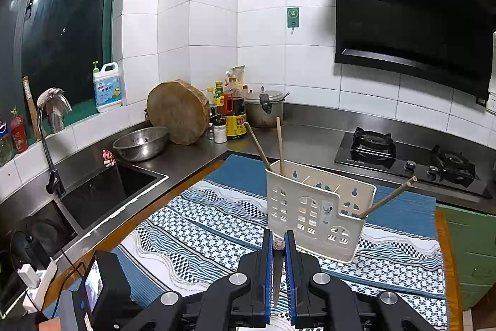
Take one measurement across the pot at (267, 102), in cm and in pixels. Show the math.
Physical span: about 20.1 cm
Edge pixels: (260, 127), (268, 90)
Span in pixels = sqrt((268 - 260)^2 + (127 - 90)^2) = 38 px
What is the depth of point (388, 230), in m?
0.455
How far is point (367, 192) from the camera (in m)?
0.356
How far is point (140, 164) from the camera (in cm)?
80.0
